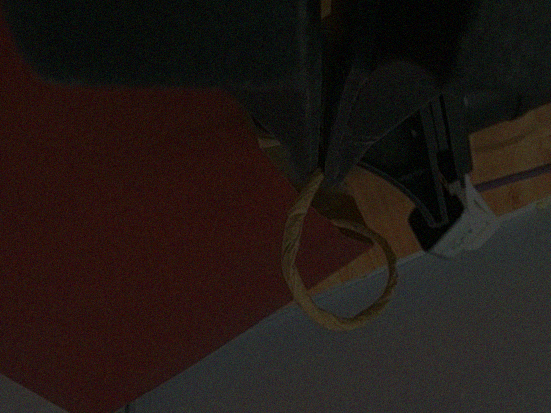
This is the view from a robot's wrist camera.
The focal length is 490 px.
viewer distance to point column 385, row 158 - 26 cm
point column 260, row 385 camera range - 52 cm
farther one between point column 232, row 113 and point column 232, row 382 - point column 232, row 382
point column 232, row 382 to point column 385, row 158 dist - 37 cm
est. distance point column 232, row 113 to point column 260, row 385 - 34 cm
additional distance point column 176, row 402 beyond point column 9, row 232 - 24 cm
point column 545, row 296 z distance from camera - 47 cm
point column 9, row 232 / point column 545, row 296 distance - 47 cm
